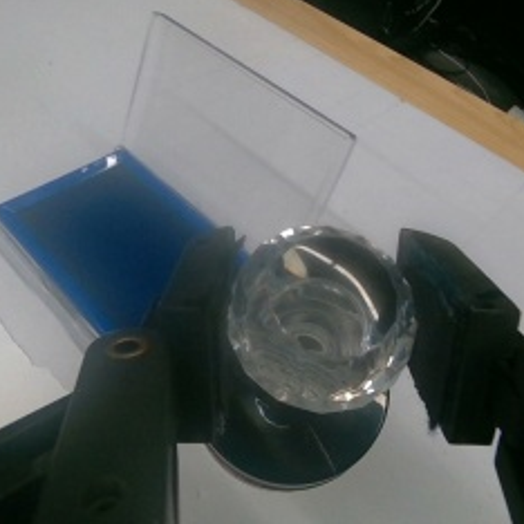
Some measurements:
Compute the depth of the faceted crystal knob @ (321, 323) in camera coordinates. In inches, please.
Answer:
The faceted crystal knob @ (321, 323) sits about 3.5 in away.
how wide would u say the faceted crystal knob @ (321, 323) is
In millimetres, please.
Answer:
Maybe 33 mm.
